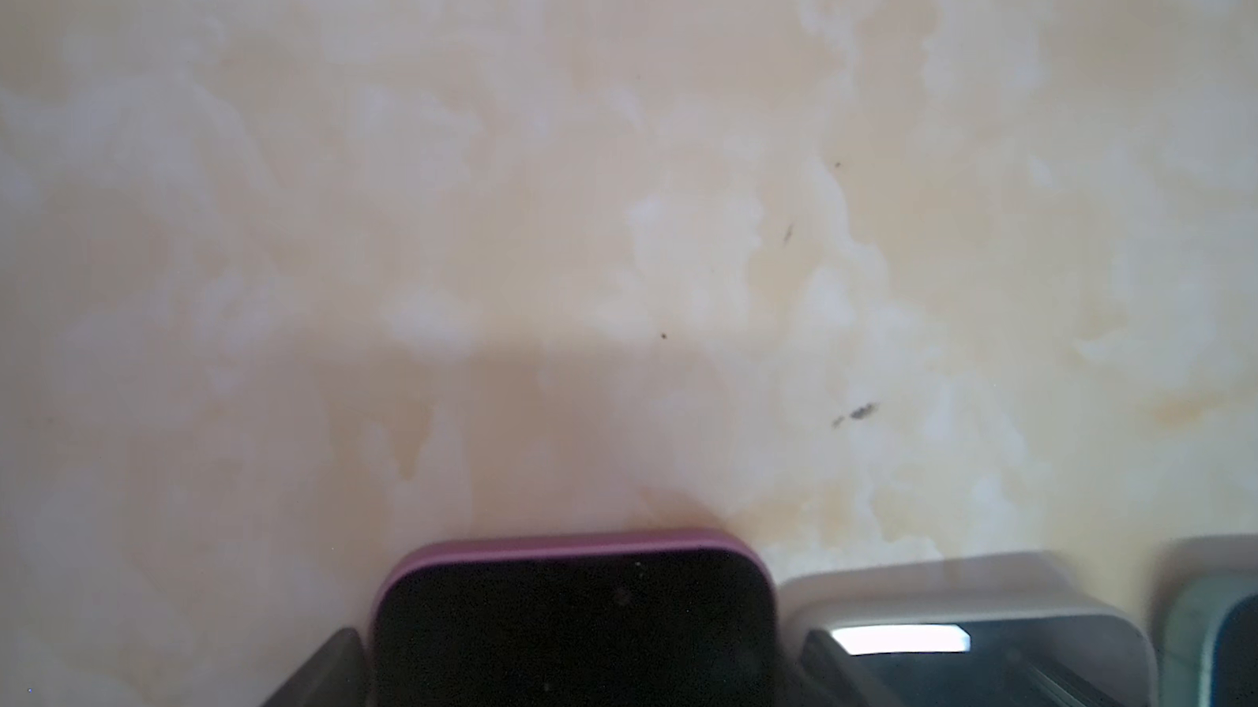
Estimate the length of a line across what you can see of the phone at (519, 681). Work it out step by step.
Actual size ≈ 7.3 cm
Endpoints: (373, 681), (775, 681)
Apparent size = 775 - 373 = 402 px
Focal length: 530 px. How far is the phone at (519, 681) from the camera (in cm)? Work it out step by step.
Distance from the camera = focal length · actual size / apparent size = 530 · 7.3 / 402 = 9.6 cm
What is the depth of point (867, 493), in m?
0.11
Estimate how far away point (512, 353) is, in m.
0.10
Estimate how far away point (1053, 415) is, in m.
0.11
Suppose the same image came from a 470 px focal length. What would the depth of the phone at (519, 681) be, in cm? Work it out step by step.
Distance from the camera = focal length · actual size / apparent size = 470 · 7.3 / 402 = 8.5 cm
